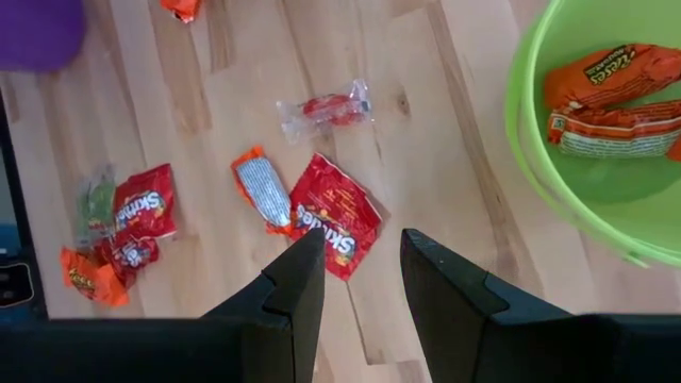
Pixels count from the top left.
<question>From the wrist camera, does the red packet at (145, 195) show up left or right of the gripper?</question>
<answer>left</answer>
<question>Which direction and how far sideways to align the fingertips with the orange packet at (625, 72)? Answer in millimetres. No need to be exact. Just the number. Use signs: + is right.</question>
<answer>164</answer>
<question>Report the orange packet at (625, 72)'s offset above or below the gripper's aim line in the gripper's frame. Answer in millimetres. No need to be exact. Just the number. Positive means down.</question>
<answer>-49</answer>
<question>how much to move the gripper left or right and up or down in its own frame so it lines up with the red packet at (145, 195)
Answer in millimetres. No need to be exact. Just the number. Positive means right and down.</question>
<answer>[-199, 67]</answer>
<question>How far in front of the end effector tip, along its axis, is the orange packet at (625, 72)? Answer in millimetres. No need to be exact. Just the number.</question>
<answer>126</answer>
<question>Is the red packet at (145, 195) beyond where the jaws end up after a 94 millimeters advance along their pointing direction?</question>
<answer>Yes.</answer>
